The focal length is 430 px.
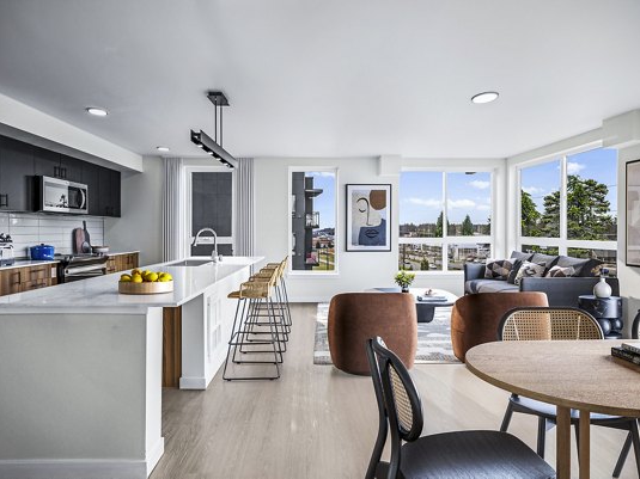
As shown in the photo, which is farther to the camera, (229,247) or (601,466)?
(229,247)

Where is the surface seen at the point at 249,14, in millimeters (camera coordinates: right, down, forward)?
(-401, -1276, 2458)

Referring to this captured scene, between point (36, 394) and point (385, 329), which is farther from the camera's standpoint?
point (385, 329)

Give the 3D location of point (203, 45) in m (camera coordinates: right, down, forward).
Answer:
(-0.77, -1.28, 2.86)

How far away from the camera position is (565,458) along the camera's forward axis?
1.41 m

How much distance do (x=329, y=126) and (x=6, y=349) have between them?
3.88m

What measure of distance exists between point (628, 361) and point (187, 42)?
114 inches

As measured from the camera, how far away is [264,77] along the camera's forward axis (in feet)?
11.4

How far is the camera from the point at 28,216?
5.30 meters

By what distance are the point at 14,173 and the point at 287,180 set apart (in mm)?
3809

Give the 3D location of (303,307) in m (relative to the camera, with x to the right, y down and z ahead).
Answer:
(-0.27, 1.09, 6.93)

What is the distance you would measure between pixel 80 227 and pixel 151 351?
16.3 feet

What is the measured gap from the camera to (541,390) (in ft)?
4.21

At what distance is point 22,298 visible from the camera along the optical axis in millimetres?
2290

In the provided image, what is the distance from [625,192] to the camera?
488 cm

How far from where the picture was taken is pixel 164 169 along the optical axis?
7.09 meters

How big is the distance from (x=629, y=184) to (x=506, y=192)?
2659 millimetres

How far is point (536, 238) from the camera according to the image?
6711 mm

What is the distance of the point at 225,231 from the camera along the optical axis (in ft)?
23.9

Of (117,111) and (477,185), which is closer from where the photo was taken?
(117,111)

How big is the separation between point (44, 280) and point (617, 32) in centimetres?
554

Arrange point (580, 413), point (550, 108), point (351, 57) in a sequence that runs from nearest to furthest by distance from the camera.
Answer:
point (580, 413) < point (351, 57) < point (550, 108)

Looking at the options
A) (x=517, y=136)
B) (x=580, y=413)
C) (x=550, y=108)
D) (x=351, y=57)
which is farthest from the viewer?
(x=517, y=136)
